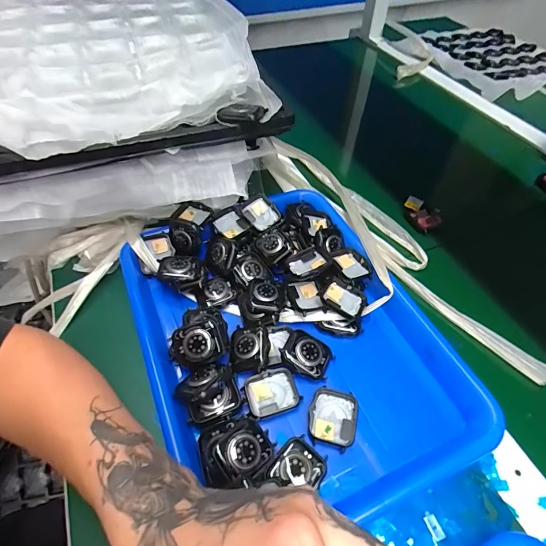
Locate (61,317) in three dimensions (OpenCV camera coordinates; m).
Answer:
(-0.211, 0.045, 0.362)

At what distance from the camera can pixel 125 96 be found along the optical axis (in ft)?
1.116

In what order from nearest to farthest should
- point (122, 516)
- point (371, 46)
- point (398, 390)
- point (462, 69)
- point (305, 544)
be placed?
point (305, 544), point (122, 516), point (398, 390), point (462, 69), point (371, 46)

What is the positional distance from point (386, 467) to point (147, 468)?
185 millimetres

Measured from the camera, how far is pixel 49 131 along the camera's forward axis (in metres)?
0.325

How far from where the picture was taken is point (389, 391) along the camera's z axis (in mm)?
325

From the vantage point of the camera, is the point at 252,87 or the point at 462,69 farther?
the point at 462,69

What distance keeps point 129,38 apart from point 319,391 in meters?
0.431

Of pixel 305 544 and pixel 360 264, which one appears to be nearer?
pixel 305 544

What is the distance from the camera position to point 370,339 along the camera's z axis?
13.76 inches

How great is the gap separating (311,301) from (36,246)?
0.314 meters

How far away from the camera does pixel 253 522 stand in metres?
0.154

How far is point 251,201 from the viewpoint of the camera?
430 millimetres

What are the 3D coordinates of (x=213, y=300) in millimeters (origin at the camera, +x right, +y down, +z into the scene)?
(-61, 28, 372)

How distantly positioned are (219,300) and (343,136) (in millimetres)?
862

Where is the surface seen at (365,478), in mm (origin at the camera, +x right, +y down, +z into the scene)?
(71, 158, 278)

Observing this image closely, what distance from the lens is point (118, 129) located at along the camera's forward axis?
33.6 centimetres

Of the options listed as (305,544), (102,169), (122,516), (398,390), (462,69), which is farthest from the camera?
(462,69)

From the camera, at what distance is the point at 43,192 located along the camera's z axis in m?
0.351

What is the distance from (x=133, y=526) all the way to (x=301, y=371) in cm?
17.7

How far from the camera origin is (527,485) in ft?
0.918

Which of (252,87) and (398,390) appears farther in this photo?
(252,87)

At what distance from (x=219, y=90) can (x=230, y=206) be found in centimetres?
12.3
